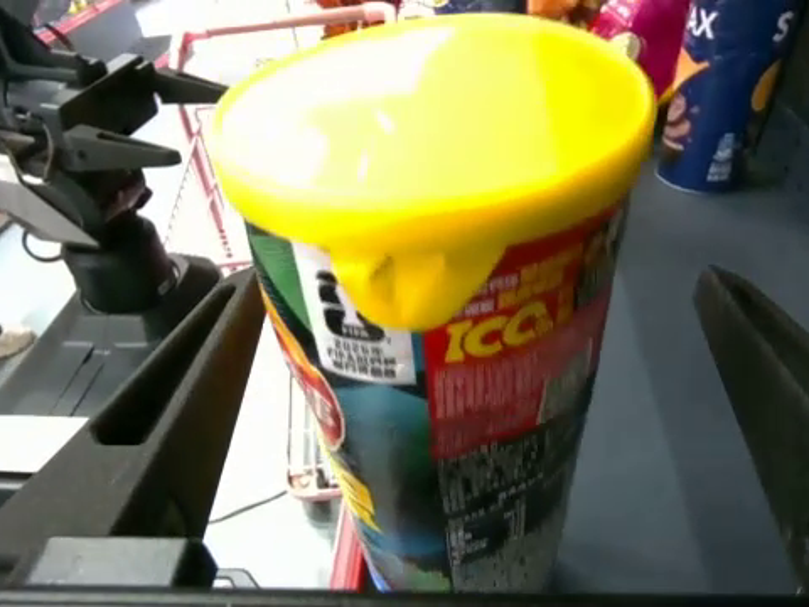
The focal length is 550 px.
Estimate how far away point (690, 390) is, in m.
0.300
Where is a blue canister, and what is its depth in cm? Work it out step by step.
Pixel: (739, 31)
Edge pixels: (675, 79), (767, 101)
Apparent span = √((767 − 675)² + (101 − 79)²) = 95 px
Actual span ≈ 6.3 cm
Depth = focal length × actual span / apparent span = 550 × 6.3 / 95 = 36.5 cm
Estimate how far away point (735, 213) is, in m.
0.412
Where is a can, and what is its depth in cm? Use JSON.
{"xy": [432, 359], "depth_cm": 8.4}
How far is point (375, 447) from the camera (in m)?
0.102
